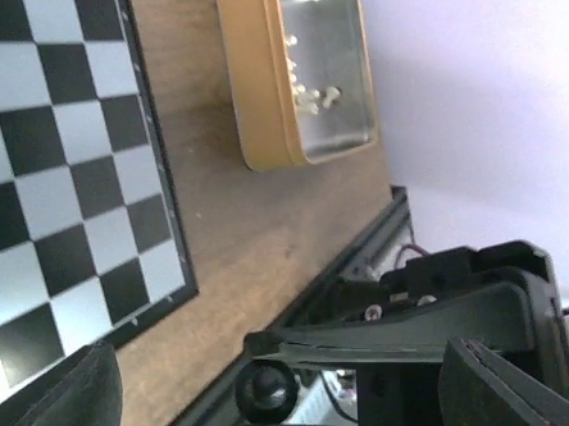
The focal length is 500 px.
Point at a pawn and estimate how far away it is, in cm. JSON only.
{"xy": [272, 389], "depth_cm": 11.7}
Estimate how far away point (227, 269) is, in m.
0.408
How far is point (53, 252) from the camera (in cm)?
25.8
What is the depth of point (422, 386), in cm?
17.1
